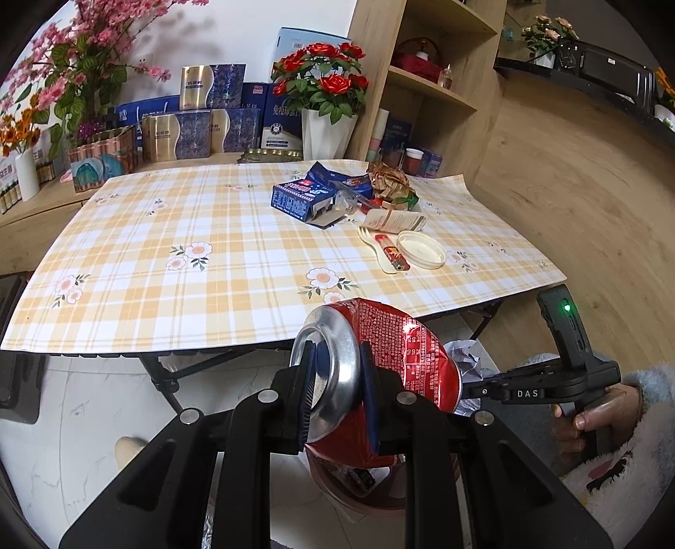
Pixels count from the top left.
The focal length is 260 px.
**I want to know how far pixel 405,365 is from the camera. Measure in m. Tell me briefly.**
The distance from the camera to pixel 405,365 is 0.136 meters.

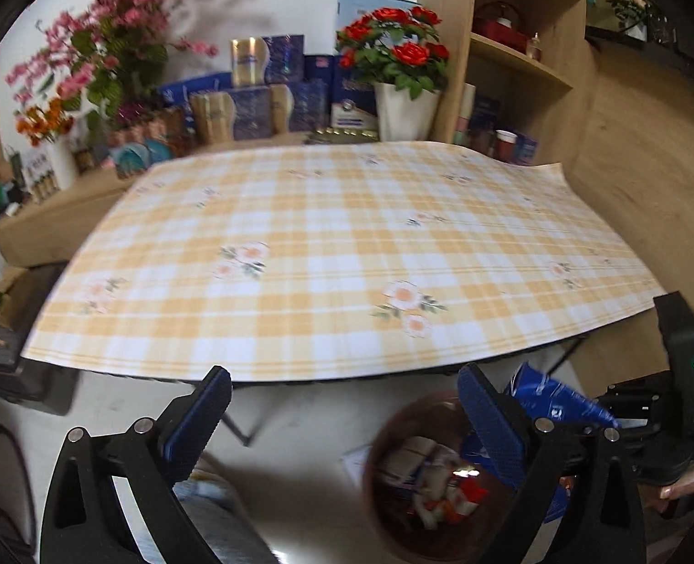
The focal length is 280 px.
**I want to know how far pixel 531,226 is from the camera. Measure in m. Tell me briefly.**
The distance from the camera to pixel 531,226 is 0.419 meters.

